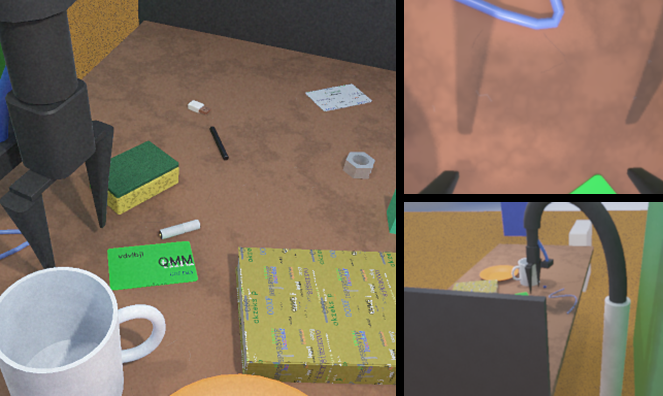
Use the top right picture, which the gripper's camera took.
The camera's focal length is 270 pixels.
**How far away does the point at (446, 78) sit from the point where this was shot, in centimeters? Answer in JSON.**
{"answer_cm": 11.8}

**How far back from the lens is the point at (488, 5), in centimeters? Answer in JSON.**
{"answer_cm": 10.9}

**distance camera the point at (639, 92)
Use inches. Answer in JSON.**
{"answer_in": 5.0}

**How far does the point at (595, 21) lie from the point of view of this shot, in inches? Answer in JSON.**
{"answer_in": 4.7}

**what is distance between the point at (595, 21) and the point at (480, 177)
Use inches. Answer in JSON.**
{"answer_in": 3.6}

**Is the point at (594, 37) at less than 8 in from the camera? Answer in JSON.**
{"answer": true}

